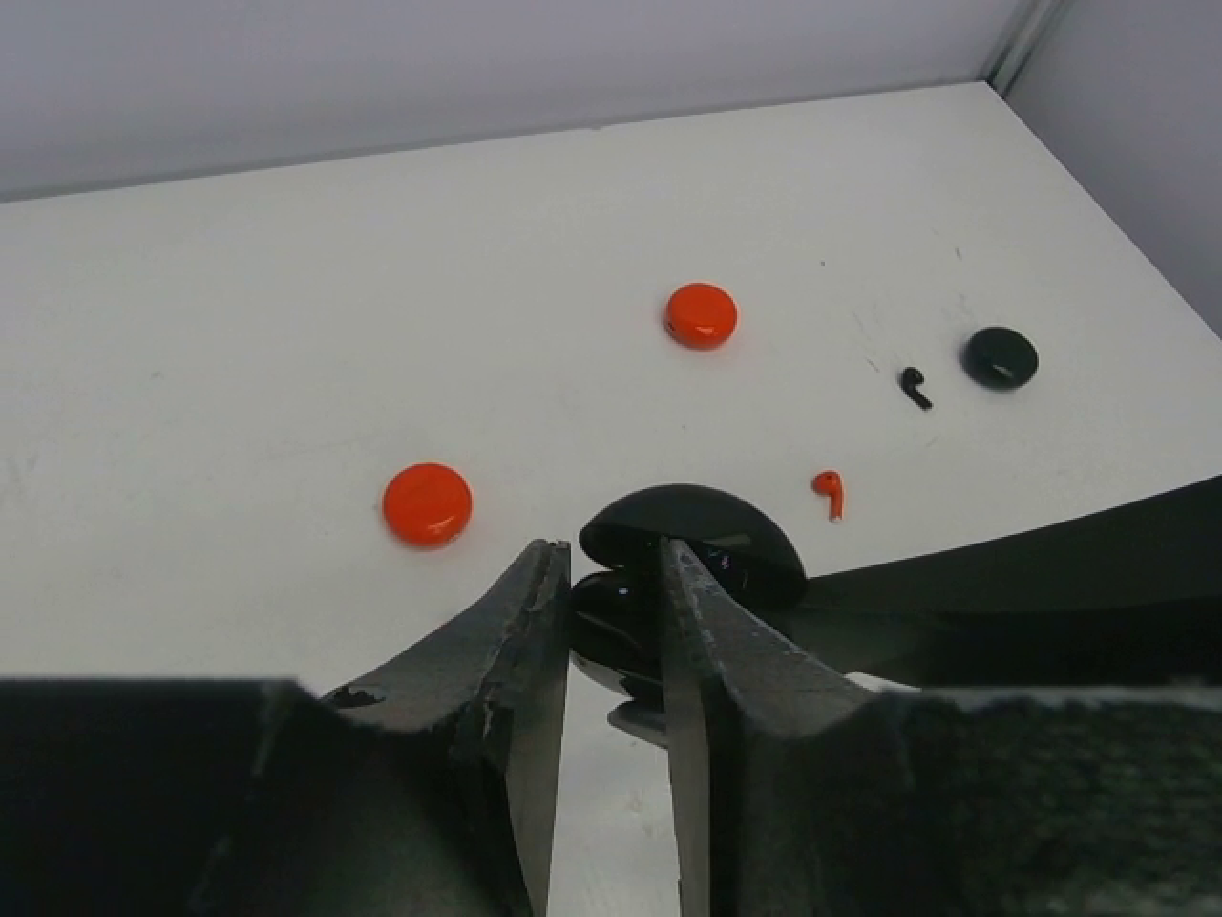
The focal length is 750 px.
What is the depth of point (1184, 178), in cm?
61.1
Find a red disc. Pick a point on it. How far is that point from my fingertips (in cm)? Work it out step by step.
Where the fingertips would meet: pixel (612, 557), depth ≈ 14.9 cm
Red disc: pixel (426, 501), depth ≈ 41.4 cm
Ahead = object depth − fingertip depth = 41.4 − 14.9 = 26.5 cm
Right of the fingertips ≈ -10.2 cm
Down from the fingertips ≈ 0.2 cm
Total distance = √(ahead² + right² + down²) = √(26.5² + (-10.2)² + 0.2²) = 28.4 cm
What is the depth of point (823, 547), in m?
0.445
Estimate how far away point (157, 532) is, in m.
0.406
